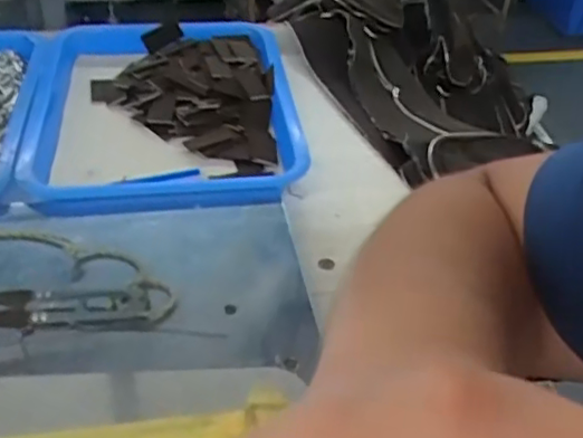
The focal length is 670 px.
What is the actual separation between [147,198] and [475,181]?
24.3cm

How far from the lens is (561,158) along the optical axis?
331mm

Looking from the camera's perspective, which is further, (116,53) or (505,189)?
(116,53)

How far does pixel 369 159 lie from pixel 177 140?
0.169 m

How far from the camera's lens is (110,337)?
1.298 ft

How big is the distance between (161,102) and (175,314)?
0.257 m

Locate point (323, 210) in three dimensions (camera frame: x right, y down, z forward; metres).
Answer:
(0.025, -0.007, 0.532)

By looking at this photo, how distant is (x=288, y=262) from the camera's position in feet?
1.511

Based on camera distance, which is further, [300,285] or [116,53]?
[116,53]

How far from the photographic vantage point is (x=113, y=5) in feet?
8.100

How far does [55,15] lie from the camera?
2.423m

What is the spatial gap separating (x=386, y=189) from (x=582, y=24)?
2.293 metres

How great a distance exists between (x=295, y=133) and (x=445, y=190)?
238 mm

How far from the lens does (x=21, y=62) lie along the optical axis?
24.92 inches

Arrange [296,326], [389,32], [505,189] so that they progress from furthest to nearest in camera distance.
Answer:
[389,32] > [296,326] > [505,189]

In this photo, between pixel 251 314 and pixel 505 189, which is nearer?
pixel 505 189

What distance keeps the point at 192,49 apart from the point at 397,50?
0.246 metres

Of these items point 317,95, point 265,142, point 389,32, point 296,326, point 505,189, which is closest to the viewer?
point 505,189

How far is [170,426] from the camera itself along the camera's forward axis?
1.165ft

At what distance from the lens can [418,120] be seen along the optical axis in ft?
2.166

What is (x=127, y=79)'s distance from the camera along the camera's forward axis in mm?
627

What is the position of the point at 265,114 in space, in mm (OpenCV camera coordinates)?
(-24, -94, 604)

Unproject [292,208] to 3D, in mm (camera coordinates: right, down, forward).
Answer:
(0, -8, 515)
